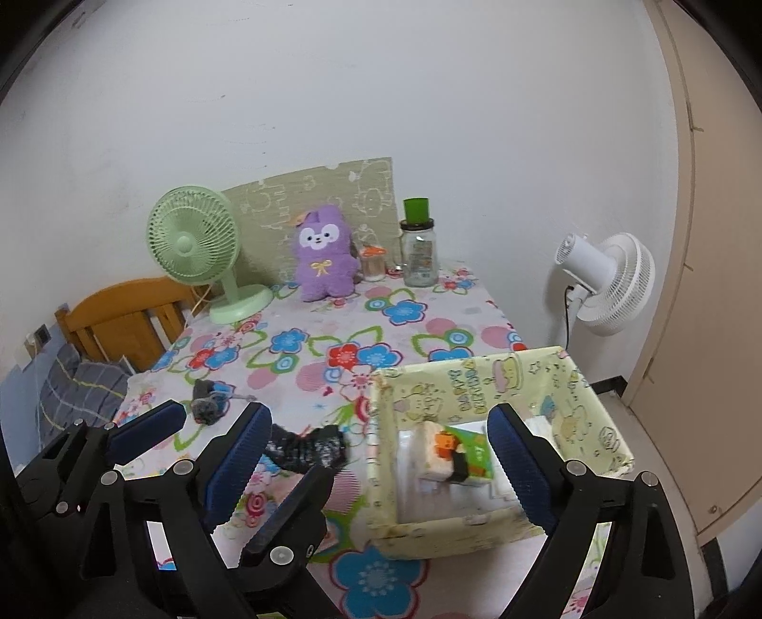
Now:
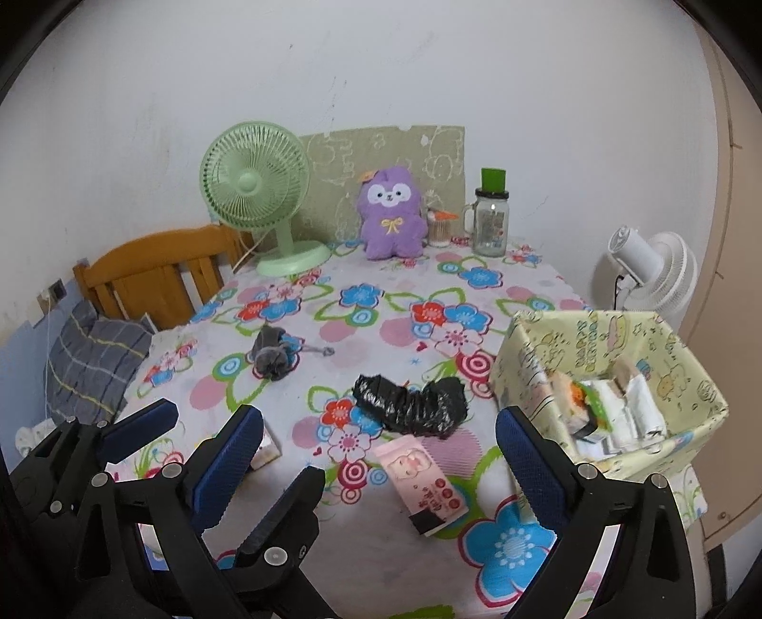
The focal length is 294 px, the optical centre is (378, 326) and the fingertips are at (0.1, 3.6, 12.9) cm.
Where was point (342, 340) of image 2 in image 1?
[264, 387]
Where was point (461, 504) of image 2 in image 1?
[332, 535]
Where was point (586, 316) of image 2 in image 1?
[459, 365]
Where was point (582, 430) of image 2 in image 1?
[450, 479]
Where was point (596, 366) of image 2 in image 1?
[487, 408]
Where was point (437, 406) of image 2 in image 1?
[316, 452]
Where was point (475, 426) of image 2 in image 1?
[357, 468]
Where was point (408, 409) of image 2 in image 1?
[295, 453]
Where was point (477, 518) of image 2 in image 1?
[347, 549]
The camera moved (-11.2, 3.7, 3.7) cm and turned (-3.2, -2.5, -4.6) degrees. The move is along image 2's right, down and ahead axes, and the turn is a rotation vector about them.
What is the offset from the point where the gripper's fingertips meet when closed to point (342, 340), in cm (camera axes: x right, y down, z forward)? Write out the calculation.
Match in image 1: (264, 387)
Lens distortion: too large to triangulate
Depth ≈ 38.7 cm
Right of the camera = (x - centre x) · depth / focal length = (342 - 378) · 38.7 / 294 = -4.7 cm
Down from the camera = (y - centre y) · depth / focal length = (340 - 326) · 38.7 / 294 = 1.8 cm
Offset = (right, down, depth) - fingertips = (-4.7, 1.8, 38.7) - (0.1, 3.6, 12.9) = (-4.8, -1.8, 25.8) cm
Between the fingers? no
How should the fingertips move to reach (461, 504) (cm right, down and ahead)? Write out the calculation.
Match in image 1: (332, 535)
Lens distortion: too large to triangulate
Depth ≈ 19.2 cm
Right of the camera ≈ 6.4 cm
Down from the camera ≈ 13.9 cm
Offset = (right, down, depth) - fingertips = (6.4, 13.9, 19.2) - (0.1, 3.6, 12.9) = (6.3, 10.3, 6.3) cm
Between the fingers? no
